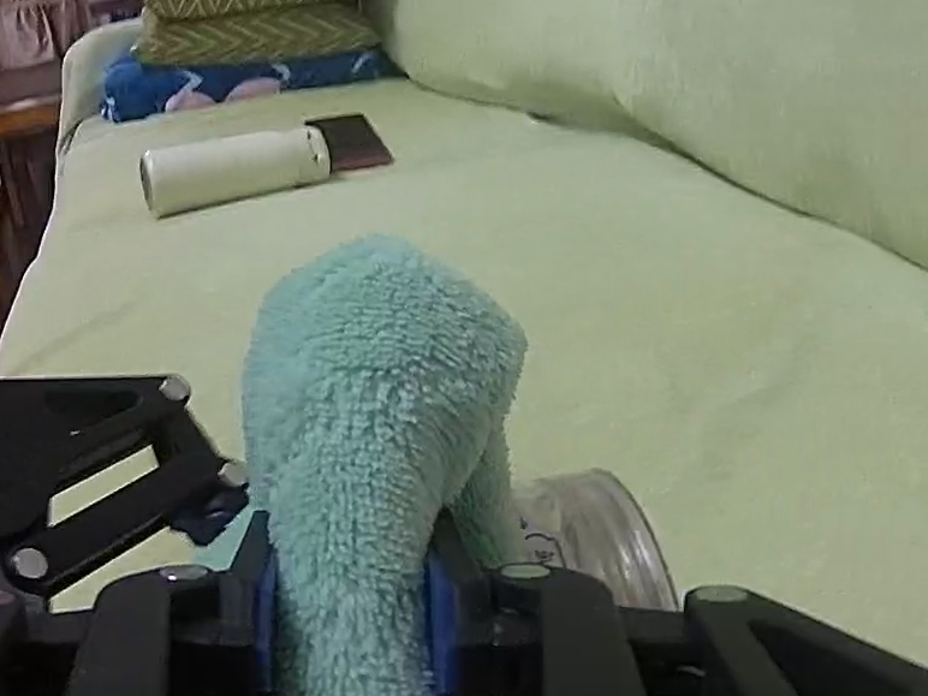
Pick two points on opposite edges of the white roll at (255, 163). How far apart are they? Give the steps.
True size ≈ 18.3 cm
Opposite edges: (143, 186), (327, 149)
Size in pixels = sqrt((327 - 143)^2 + (186 - 149)^2) = 188 px
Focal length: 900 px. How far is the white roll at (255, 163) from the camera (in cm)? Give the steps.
Depth = focal length * true size / size in pixels = 900 * 18.3 / 188 = 87.6 cm
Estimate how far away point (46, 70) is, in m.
2.11
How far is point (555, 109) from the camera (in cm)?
96.2
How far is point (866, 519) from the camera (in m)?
0.28
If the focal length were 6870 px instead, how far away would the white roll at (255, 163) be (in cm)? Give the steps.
Depth = focal length * true size / size in pixels = 6870 * 18.3 / 188 = 668.7 cm
